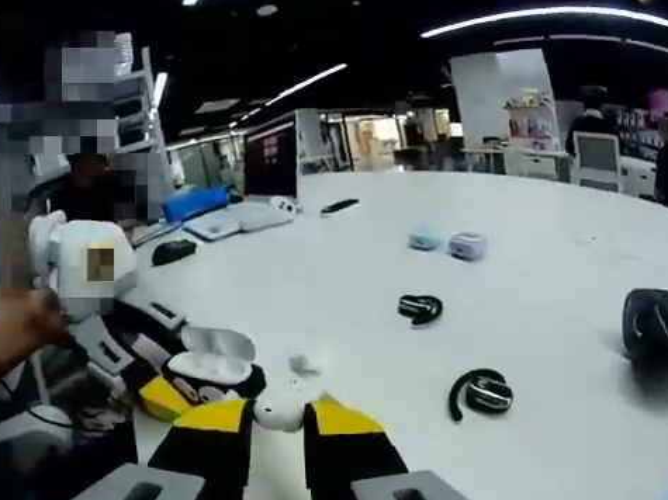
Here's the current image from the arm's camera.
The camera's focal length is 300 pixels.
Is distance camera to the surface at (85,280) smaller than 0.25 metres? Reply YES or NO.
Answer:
YES
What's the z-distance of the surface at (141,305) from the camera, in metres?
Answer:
0.195 metres
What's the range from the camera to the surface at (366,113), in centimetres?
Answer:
504.3 centimetres
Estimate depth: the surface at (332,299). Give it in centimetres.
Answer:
30.9 centimetres
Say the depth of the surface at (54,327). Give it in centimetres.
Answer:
14.2 centimetres
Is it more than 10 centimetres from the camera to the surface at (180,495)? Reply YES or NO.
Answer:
NO
